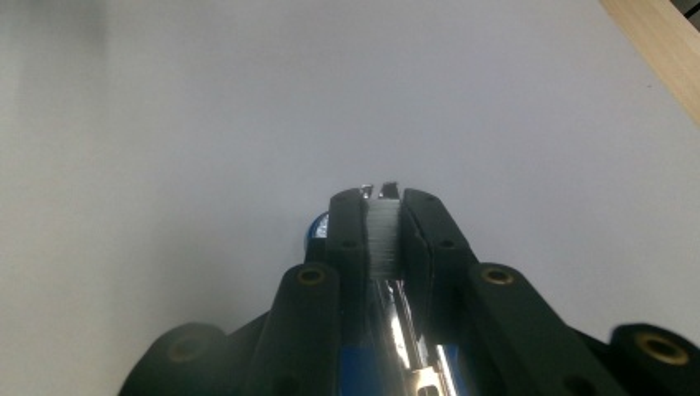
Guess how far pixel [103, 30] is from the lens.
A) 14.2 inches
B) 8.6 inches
B
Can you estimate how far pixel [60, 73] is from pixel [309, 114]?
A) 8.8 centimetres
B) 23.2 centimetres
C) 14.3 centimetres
C
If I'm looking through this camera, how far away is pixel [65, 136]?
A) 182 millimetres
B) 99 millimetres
A
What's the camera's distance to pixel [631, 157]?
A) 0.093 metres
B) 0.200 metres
B
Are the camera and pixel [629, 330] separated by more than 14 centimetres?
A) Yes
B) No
B
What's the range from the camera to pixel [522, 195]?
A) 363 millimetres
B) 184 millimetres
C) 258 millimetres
B
